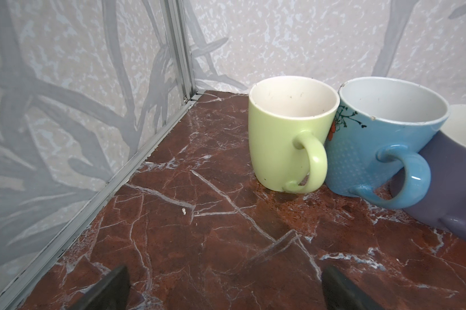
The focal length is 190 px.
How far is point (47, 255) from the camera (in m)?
0.234
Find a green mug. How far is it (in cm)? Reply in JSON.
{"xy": [293, 104], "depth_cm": 22.0}
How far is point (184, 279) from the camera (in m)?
0.174
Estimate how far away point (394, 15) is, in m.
0.296
